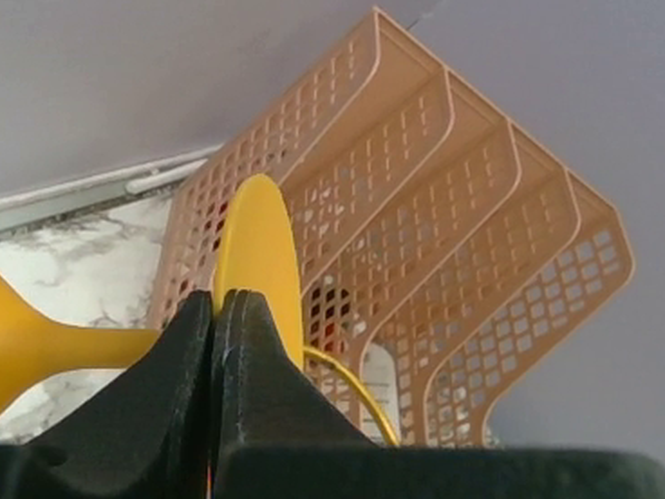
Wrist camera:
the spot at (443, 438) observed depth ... 79.3cm.
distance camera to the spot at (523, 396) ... 96.7cm.
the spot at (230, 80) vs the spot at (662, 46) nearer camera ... The spot at (230, 80).
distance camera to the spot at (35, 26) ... 41.3cm.
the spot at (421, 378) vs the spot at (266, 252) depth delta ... 57.8cm.
